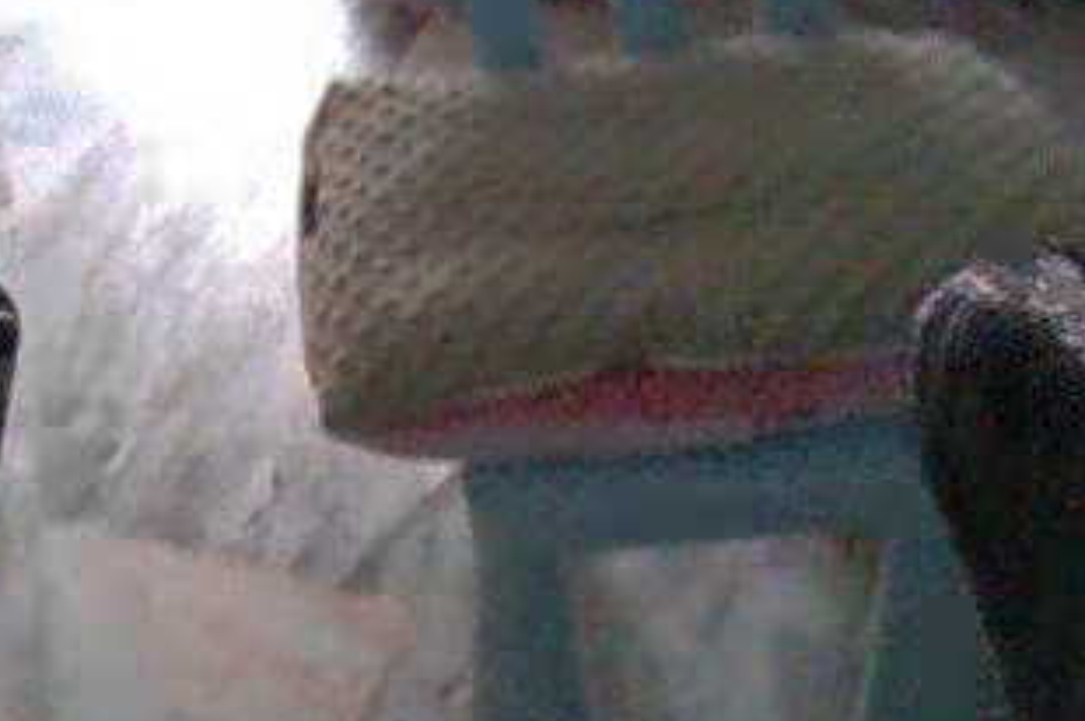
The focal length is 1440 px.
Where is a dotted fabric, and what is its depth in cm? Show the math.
Location: (754, 204)
Edge pixels: (301, 269), (1056, 137)
Size in the image = √((1056 - 301)² + (269 - 137)²) = 766 px
Actual size ≈ 41.5 cm
Distance from the camera = focal length · actual size / size in the image = 1440 · 41.5 / 766 = 78.0 cm
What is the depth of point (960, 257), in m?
0.711
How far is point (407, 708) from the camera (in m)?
1.031
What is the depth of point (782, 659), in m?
1.010
